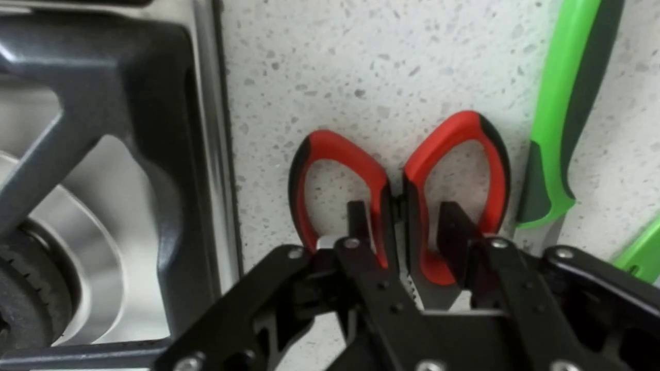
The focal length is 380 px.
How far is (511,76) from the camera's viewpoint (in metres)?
0.146

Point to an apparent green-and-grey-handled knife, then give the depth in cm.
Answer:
(554, 129), 14.3 cm

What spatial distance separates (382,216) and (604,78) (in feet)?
0.331

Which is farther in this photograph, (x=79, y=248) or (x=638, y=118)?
(x=79, y=248)

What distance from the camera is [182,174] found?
4.98 inches

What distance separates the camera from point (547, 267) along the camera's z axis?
12.0 cm

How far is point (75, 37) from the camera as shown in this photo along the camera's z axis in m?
0.105

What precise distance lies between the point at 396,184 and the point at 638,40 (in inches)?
4.07

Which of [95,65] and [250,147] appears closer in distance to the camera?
[95,65]

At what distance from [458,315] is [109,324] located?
0.228 metres

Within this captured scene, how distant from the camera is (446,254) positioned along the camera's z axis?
16.5cm

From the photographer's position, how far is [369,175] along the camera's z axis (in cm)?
15.5

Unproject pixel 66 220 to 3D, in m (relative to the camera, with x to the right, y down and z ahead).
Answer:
(-0.140, 0.018, 0.200)

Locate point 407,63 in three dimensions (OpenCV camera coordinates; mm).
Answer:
(29, -47, 143)

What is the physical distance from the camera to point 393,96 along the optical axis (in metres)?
0.149

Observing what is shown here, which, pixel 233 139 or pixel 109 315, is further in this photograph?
pixel 109 315

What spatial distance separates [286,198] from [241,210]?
0.072ft

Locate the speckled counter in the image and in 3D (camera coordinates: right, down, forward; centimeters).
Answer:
(330, 61), at (0.0, -4.7, 14.3)

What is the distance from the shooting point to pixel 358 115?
0.152 meters
